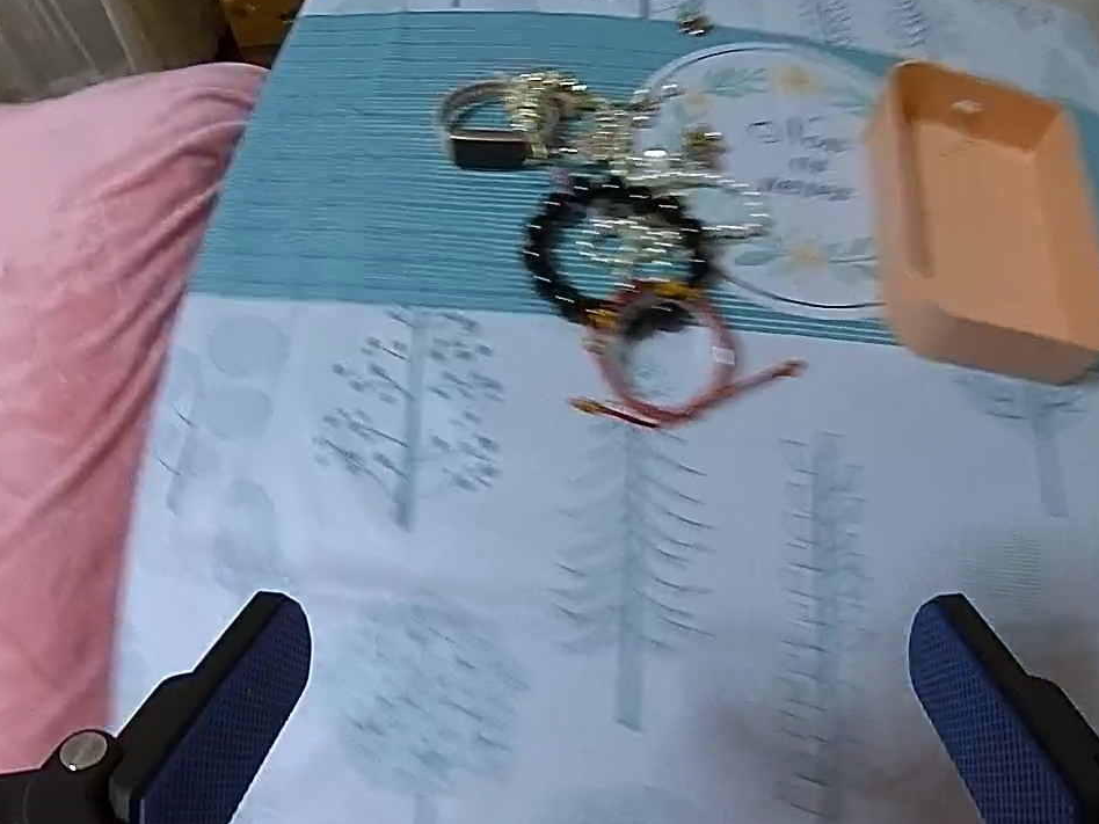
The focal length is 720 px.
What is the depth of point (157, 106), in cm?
54.6
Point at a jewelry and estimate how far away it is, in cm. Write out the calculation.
Position in the image: (608, 337)
Opposite edges: (586, 338), (773, 381)
Apparent size = sqrt((773 - 586)^2 + (381 - 338)^2) = 192 px
True size: about 8.9 cm
Distance = focal length * true size / apparent size = 720 * 8.9 / 192 = 33.4 cm
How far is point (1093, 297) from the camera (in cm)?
32.0
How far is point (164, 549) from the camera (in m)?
0.286
